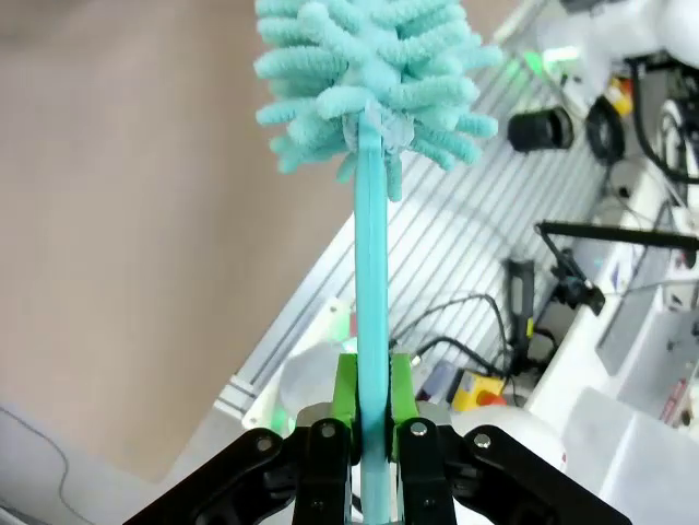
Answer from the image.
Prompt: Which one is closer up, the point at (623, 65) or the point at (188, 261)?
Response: the point at (188, 261)

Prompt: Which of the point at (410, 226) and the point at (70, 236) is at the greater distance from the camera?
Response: the point at (410, 226)

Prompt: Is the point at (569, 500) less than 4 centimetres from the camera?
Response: no

